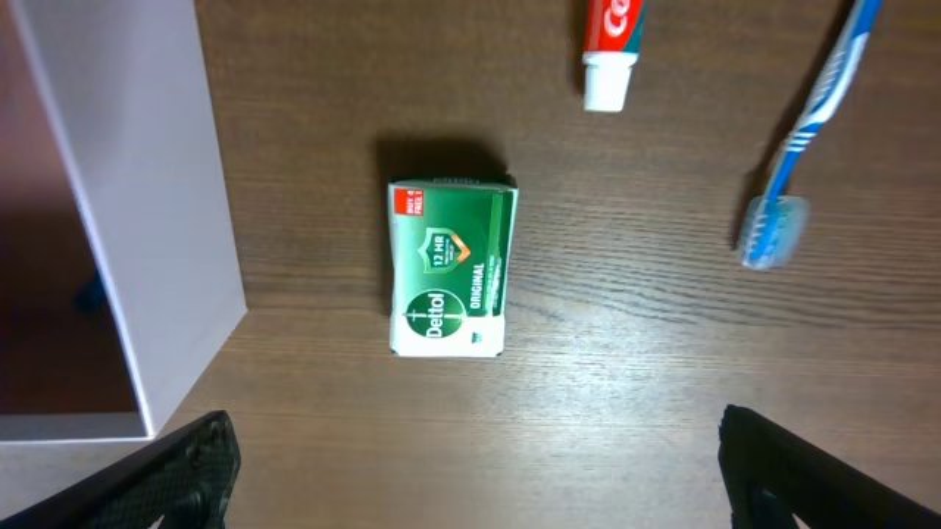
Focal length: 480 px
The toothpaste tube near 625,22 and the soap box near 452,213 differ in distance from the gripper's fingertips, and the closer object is the soap box.
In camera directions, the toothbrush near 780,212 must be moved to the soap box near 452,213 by 15.9 centimeters to the left, 0.3 centimeters down and 2.3 centimeters back.
